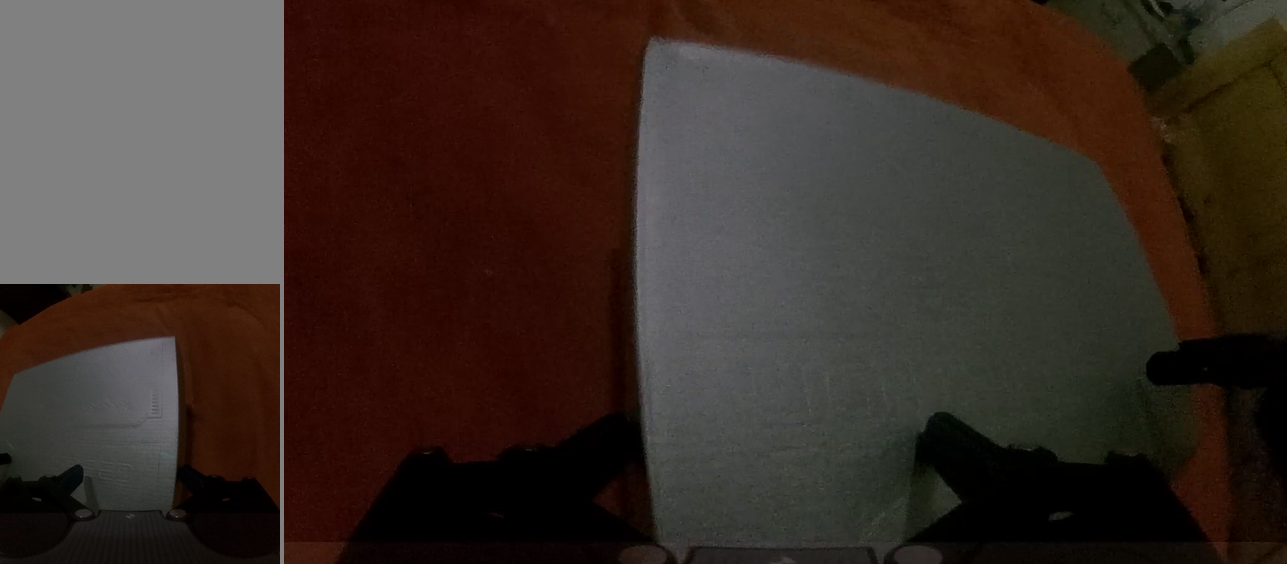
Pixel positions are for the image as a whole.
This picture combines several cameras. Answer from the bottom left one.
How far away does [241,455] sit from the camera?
0.729ft

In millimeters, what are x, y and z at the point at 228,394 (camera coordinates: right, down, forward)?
(157, -53, 249)

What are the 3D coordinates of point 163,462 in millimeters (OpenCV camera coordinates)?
(17, 28, 114)

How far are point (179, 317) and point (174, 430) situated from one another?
1.086 ft

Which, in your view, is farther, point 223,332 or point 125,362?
point 223,332

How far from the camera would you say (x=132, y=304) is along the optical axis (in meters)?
0.37

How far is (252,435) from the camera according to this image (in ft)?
0.73

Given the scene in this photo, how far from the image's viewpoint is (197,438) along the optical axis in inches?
9.88

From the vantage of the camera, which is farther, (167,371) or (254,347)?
(254,347)

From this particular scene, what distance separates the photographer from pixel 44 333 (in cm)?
48.2

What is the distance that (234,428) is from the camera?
0.771 feet

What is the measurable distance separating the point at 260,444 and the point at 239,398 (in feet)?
0.29

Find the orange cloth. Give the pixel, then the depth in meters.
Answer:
[239,391], 0.243 meters

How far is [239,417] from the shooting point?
236 mm

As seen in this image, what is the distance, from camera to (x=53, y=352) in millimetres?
419

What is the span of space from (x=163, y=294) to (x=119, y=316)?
0.494 feet

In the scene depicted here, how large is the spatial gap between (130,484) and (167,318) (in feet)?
1.23
